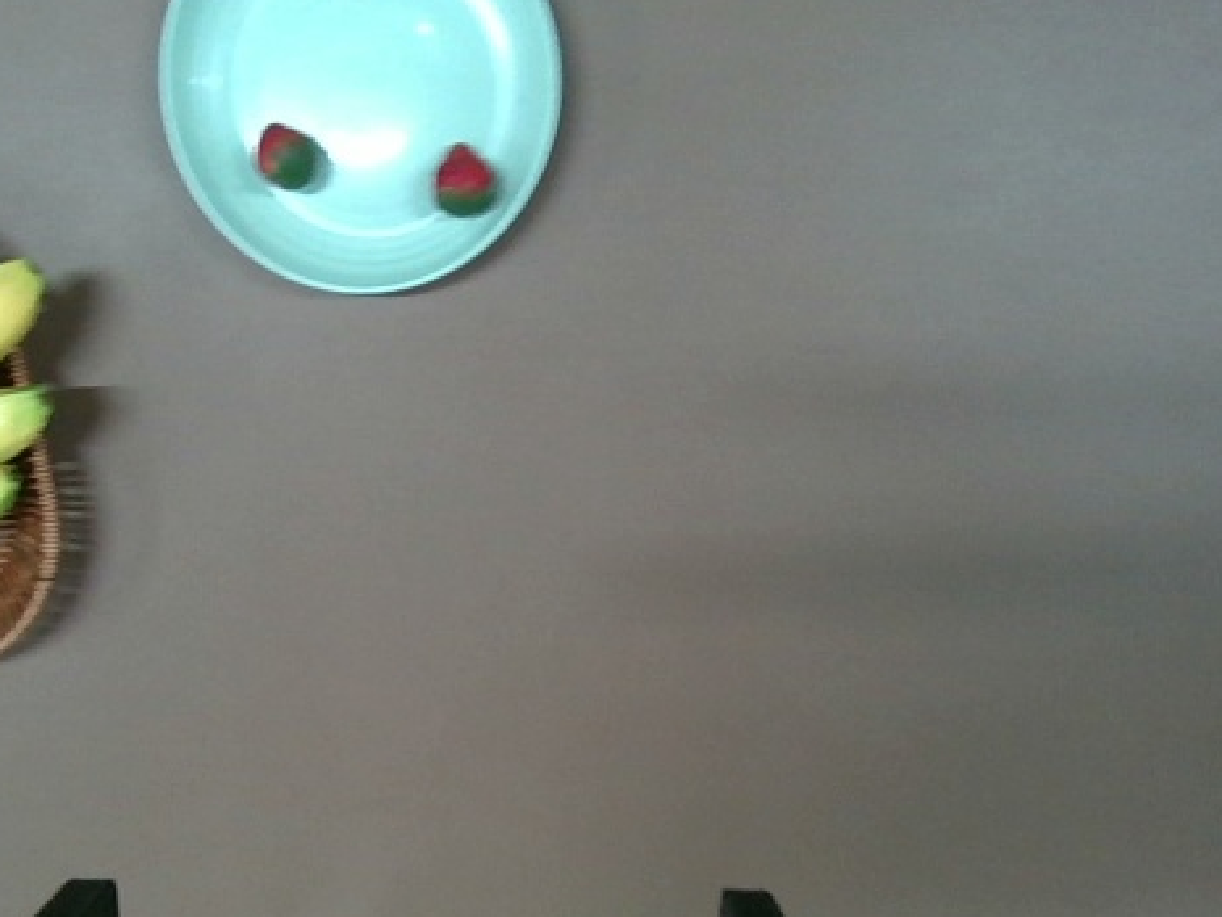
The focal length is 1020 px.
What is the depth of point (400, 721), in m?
0.622
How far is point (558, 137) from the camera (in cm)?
52.3
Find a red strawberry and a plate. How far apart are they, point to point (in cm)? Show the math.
Red strawberry: at (466, 185), depth ≈ 50.0 cm
Plate: at (427, 53), depth ≈ 51.1 cm
Difference across the image ≈ 7.4 cm
Depth difference = 51.1 − 50.0 = 1.1 cm
Straight-line distance = √(difference across the image² + depth difference²) = √(7.4² + 1.1²) = 7.5 cm
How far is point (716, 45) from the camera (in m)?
0.506
